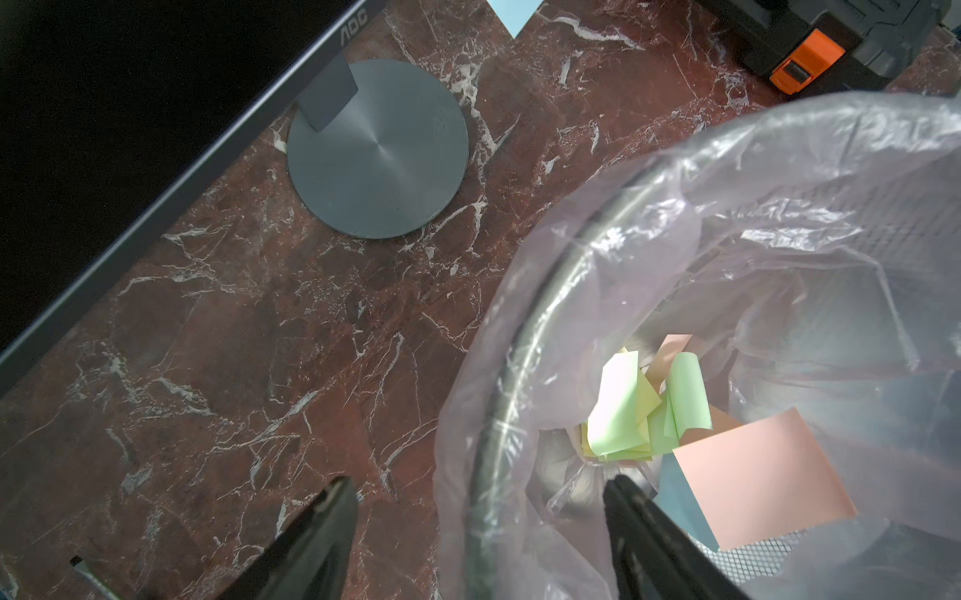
side shift to align with the green sticky note at (615,434):
right by 10.4 centimeters
fingers to the pink note at (762,478) forward along the approach axis:
6.8 centimeters
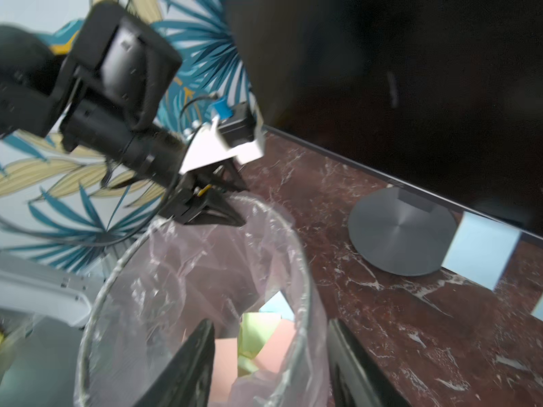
side shift to align with the pink sticky note at (269,359):
left by 0.2 centimeters
fingers to the pink sticky note at (269,359) forward along the approach axis:
11.8 centimeters
